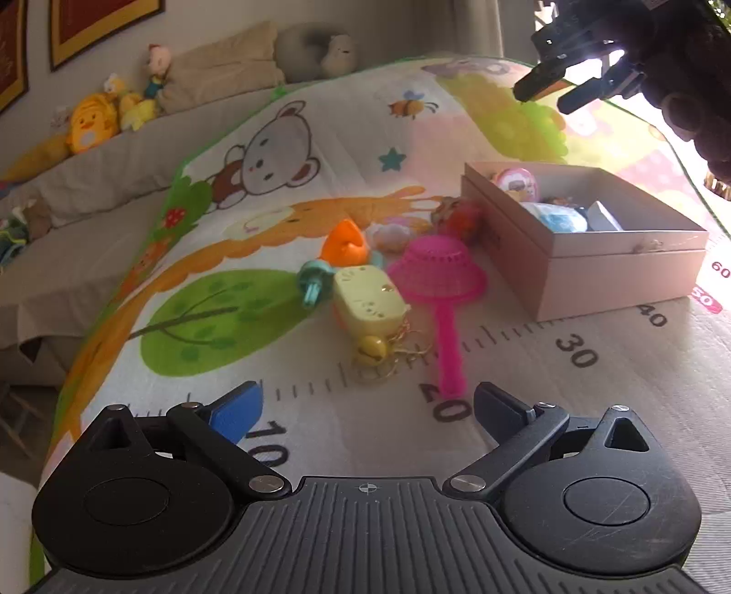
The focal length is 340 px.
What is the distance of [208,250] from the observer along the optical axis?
1.214 feet

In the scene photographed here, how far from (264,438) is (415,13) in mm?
1464

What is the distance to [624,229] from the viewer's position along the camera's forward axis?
0.318 m

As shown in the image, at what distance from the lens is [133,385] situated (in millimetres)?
201

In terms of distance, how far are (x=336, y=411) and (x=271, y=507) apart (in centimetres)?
13.1

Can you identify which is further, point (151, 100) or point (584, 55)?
point (151, 100)

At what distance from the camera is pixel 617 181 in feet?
1.008

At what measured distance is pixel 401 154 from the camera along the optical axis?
0.518 meters

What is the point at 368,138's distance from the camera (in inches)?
21.17

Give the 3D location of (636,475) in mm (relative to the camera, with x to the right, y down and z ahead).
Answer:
(56, 36, 47)

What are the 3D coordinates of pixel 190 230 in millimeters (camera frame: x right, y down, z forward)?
(-335, -137, 581)

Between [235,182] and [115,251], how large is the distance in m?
0.338

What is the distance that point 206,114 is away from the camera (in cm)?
94.8

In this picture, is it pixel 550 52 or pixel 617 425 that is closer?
pixel 617 425

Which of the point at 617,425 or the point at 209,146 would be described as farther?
the point at 209,146

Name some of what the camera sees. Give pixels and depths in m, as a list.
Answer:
- orange toy (345,244): 0.292 m
- cardboard box (617,262): 0.194 m
- bell keychain (367,304): 0.216 m
- pink toy sieve (437,274): 0.246 m

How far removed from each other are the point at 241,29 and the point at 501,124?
3.778ft

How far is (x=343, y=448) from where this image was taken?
16.0 cm
